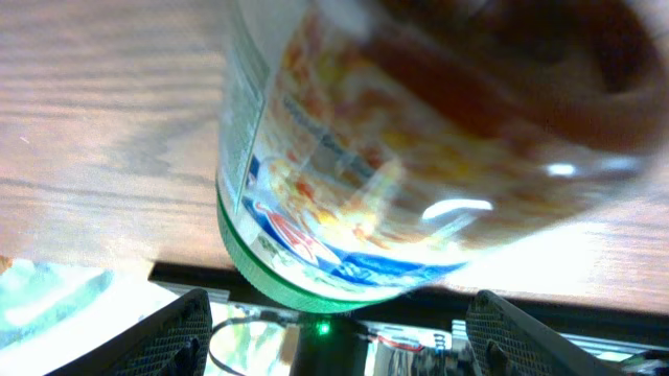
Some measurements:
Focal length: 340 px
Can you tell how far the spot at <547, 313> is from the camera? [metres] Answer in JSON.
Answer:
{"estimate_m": 0.244}
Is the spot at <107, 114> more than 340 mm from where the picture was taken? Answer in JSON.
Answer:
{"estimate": false}
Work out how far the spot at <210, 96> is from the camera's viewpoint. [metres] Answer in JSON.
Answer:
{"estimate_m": 0.124}
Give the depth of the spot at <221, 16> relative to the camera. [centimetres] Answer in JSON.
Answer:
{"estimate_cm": 9.4}
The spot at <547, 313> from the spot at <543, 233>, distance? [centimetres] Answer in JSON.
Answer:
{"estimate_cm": 11.9}
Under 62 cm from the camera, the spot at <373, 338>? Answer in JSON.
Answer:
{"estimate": true}
